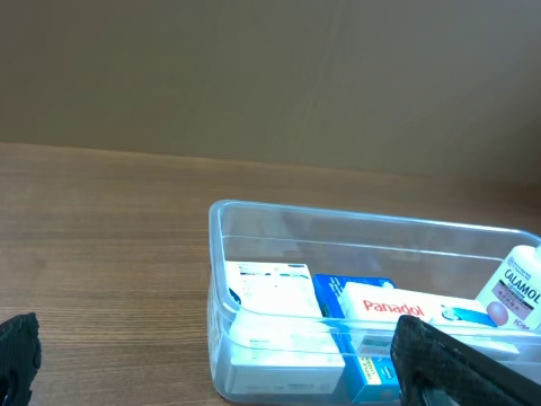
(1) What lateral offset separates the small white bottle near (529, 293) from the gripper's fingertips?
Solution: Right 10.1 inches
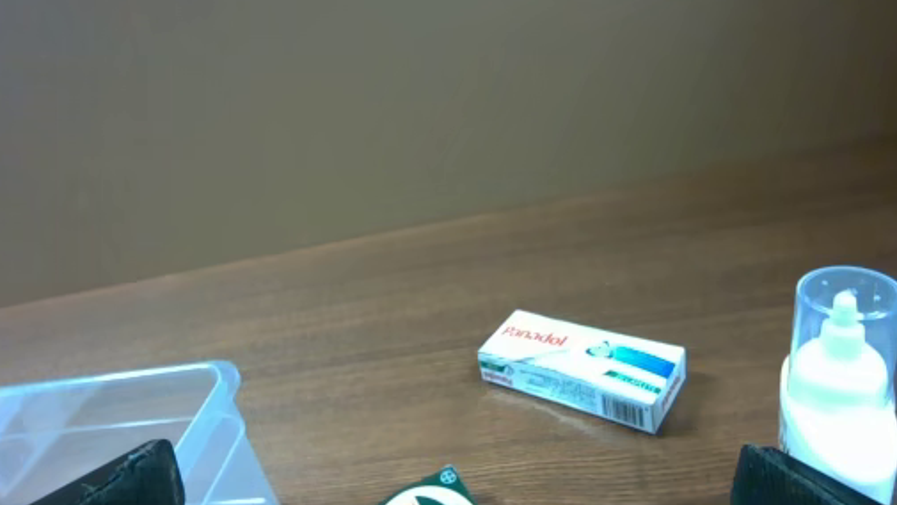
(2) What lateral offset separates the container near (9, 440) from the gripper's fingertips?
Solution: Left 11.1 inches
